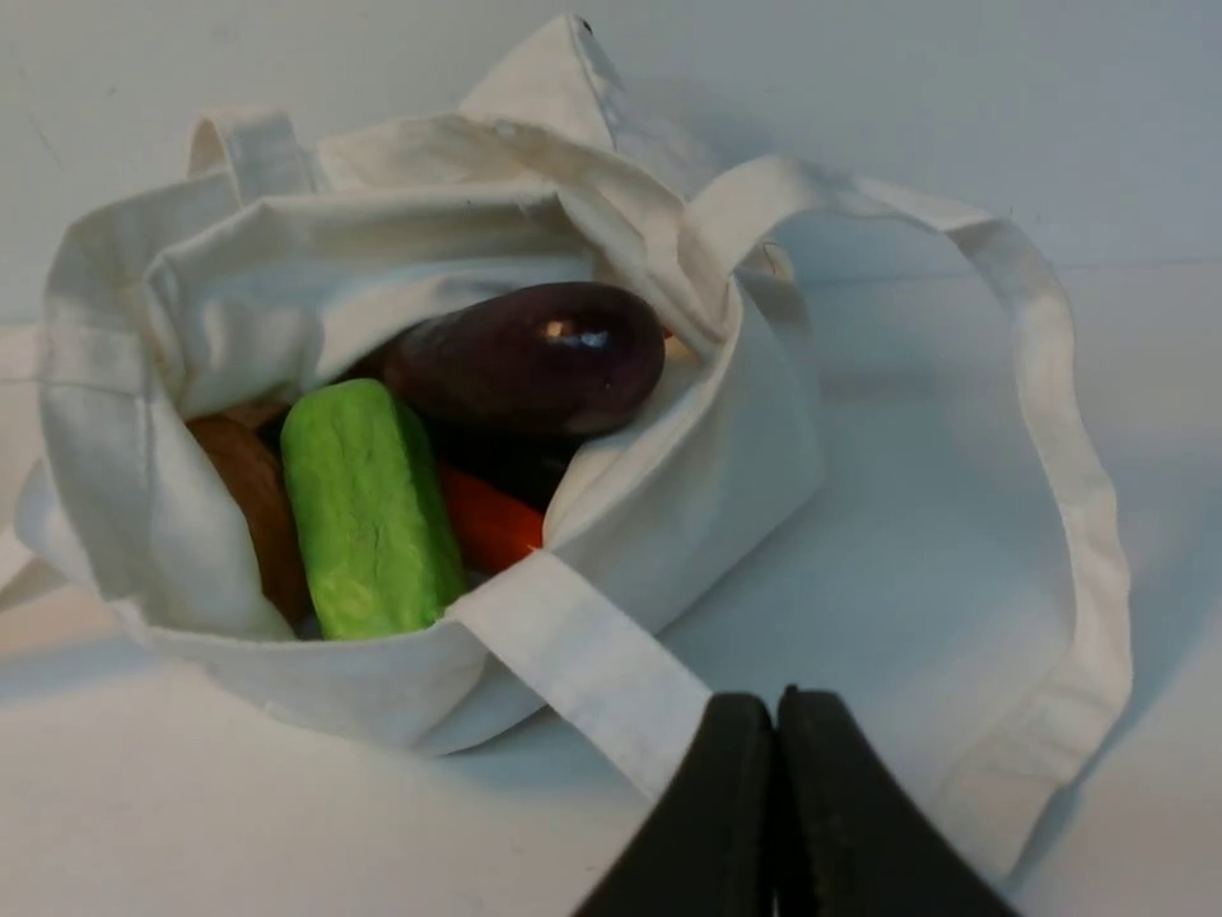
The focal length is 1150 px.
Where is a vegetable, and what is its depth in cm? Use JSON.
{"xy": [359, 466], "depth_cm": 34.4}
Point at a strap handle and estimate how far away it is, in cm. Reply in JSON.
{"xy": [246, 142], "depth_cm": 37.9}
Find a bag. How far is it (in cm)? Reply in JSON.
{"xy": [239, 278], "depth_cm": 38.1}
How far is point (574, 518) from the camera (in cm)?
28.3
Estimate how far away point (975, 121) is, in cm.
52.5
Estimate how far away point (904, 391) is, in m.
0.484
